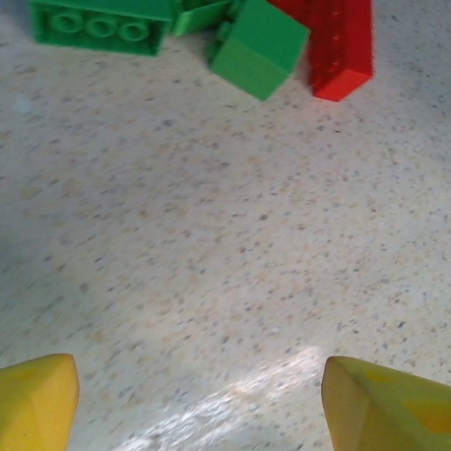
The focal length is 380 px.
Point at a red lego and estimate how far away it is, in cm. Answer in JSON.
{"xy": [342, 38], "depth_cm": 21.3}
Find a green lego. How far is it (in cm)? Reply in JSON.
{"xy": [256, 51], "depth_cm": 19.3}
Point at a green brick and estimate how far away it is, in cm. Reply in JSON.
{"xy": [195, 15], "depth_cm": 19.9}
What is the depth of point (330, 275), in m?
0.224
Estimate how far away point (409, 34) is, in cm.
26.8
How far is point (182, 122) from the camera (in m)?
0.210
